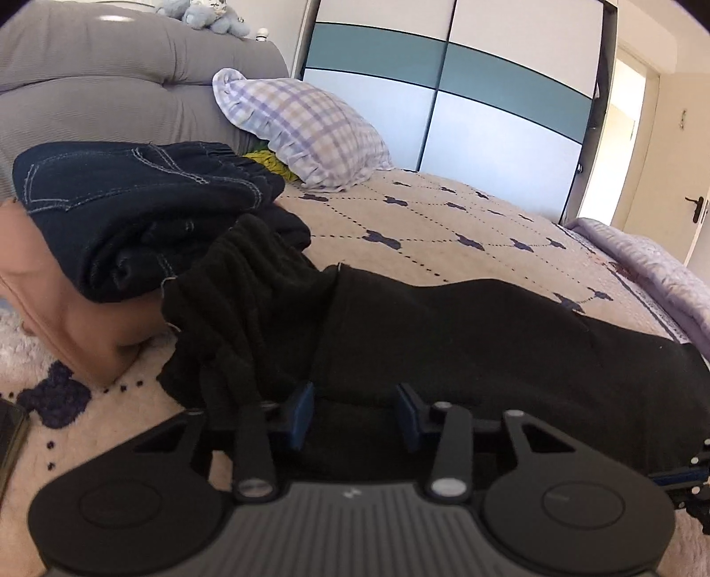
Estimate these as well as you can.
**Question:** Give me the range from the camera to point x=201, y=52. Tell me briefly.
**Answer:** Seen from the camera, point x=201, y=52 lies at a depth of 19.7 inches.

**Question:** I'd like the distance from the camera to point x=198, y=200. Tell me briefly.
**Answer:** Looking through the camera, point x=198, y=200 is about 7.2 inches away.

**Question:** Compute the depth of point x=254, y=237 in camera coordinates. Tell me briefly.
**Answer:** The range from the camera to point x=254, y=237 is 6.7 inches.

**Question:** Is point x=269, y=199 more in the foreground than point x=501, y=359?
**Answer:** no

